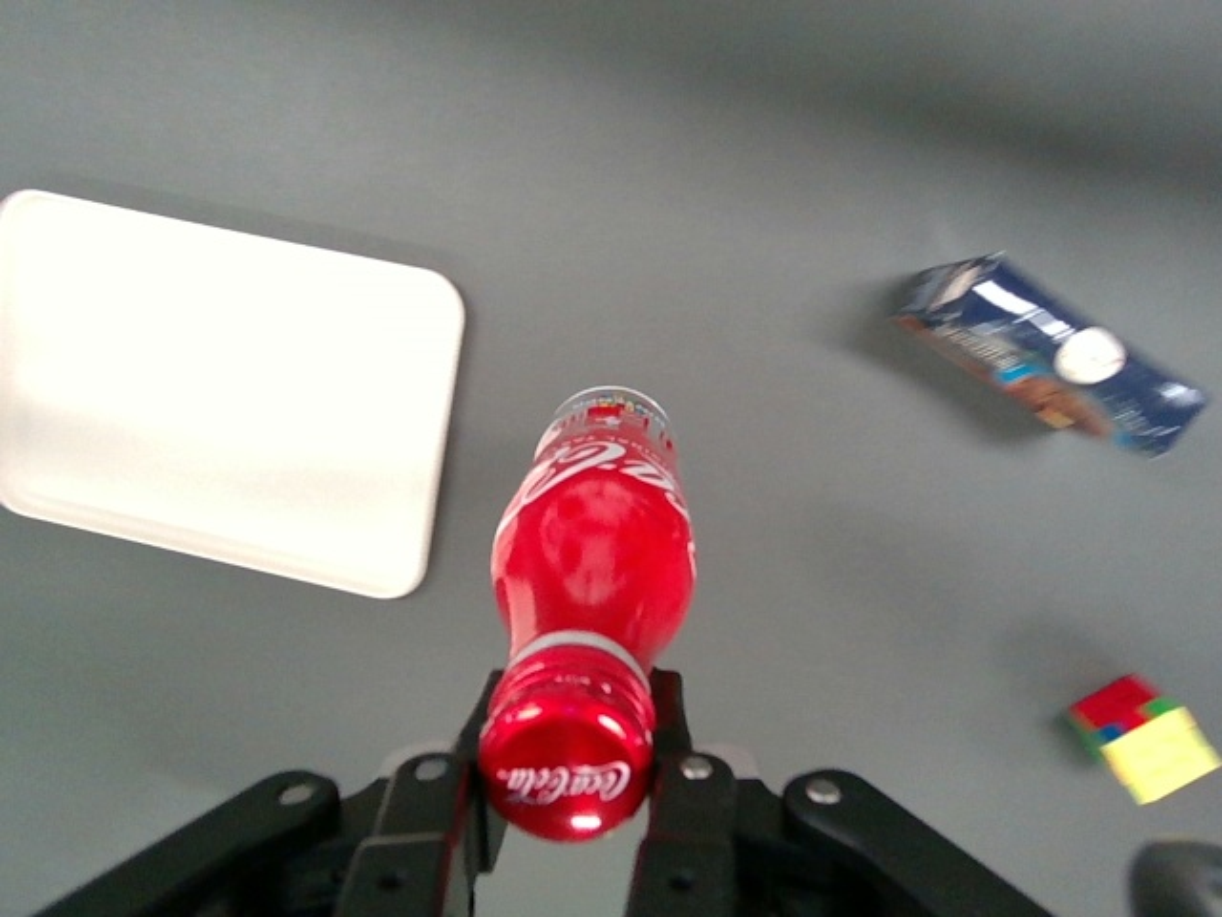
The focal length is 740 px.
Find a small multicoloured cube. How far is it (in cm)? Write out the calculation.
Location: (1142, 738)
Opposite edges: (1103, 763), (1186, 708)
Apparent size = √((1186 - 1103)² + (763 - 708)²) = 100 px
Physical size ≈ 6.9 cm
Distance from the camera = focal length · physical size / apparent size = 740 · 6.9 / 100 = 51.1 cm
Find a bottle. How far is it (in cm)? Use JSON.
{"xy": [596, 545], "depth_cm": 16.7}
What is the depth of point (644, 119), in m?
0.53
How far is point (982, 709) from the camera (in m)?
0.59
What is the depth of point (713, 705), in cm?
61.0
